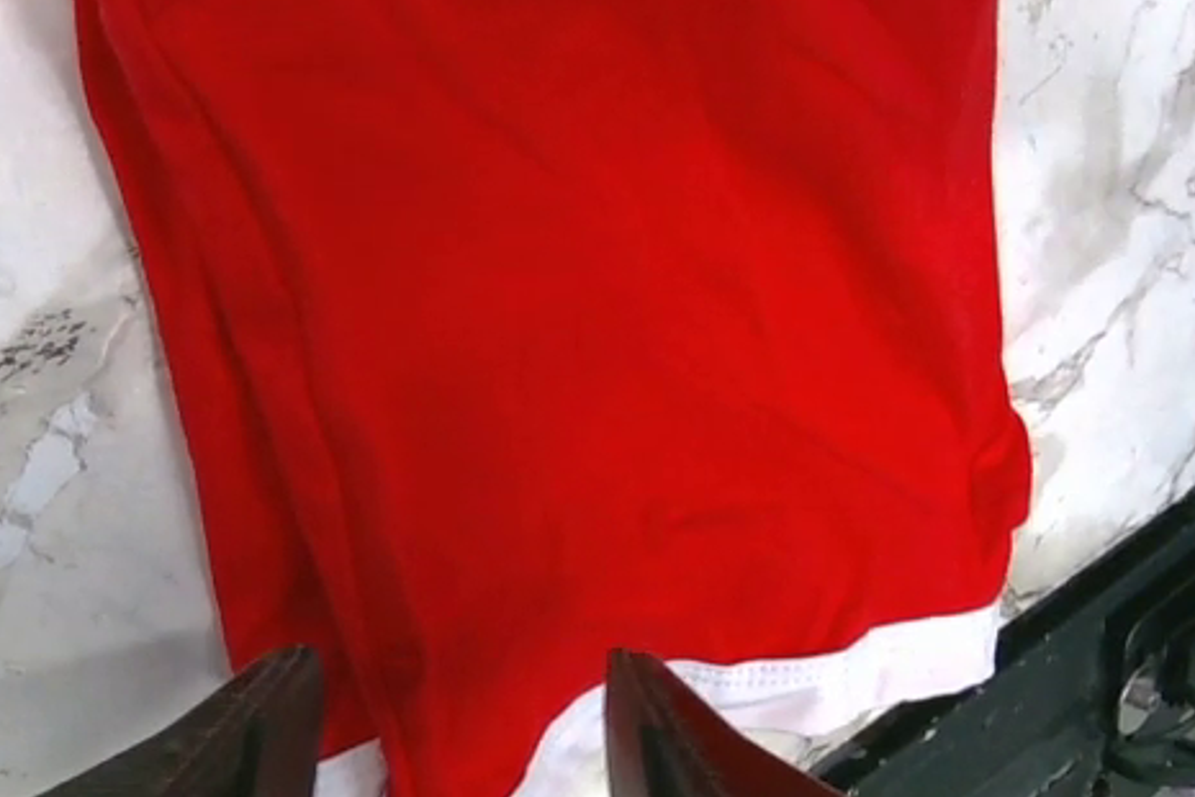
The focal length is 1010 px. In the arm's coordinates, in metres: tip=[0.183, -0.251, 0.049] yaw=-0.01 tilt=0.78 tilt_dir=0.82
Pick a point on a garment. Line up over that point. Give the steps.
Garment: pixel (592, 219)
Where the gripper would land: (406, 636)
Gap right in the picture ≈ 0.045 m
Gap up in the picture ≈ 0.063 m
Picture right, in the arm's axes = (cos(yaw), sin(yaw)) = (cos(-0.01), sin(-0.01)) = (1.000, -0.010)
Picture up, in the arm's axes = (-sin(yaw), cos(yaw)) = (0.010, 1.000)
Move = gap right × picture right + gap up × picture up = 0.045 × (1.000, -0.010) + 0.063 × (0.010, 1.000) = (0.046, 0.063) m
New position = tip + move = (0.183, -0.251) + (0.046, 0.063) = (0.229, -0.188) m
Length of the move = √(0.046² + 0.063²) = 0.078 m
Lined up to begin with (within 0.02 m)? 0.078 ≥ 0.02, so no
